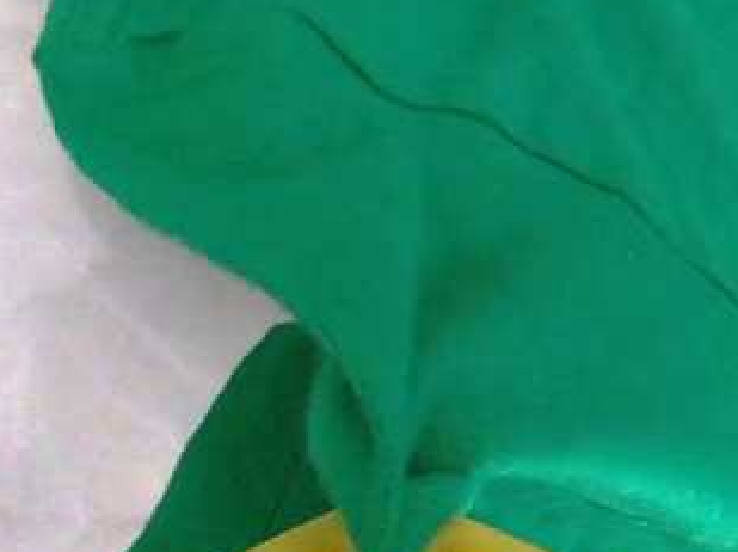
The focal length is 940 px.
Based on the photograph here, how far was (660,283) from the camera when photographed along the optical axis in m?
0.19

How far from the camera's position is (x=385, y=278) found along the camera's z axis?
170 mm

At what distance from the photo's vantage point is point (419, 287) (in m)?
0.17

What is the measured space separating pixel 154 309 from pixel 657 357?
98 millimetres

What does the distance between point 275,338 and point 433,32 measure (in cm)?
6.7

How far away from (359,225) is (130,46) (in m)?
0.05

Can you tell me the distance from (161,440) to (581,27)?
11.6cm

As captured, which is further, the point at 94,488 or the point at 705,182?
the point at 705,182

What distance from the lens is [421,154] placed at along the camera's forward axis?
17.9 cm

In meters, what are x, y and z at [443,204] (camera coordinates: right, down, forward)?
(0.014, -0.014, 0.179)

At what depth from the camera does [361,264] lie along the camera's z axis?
169mm

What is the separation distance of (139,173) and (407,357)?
0.191 feet

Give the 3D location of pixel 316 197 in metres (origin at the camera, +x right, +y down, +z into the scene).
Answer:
(-0.009, -0.015, 0.171)

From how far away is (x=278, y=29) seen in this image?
17.2 cm

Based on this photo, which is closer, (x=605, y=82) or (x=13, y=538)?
(x=13, y=538)

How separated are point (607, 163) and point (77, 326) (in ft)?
0.35

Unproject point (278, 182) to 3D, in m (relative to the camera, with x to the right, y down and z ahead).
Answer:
(-0.016, -0.017, 0.171)

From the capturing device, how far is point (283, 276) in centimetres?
16.8

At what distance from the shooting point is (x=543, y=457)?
174 mm

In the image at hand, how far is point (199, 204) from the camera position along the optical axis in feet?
0.56
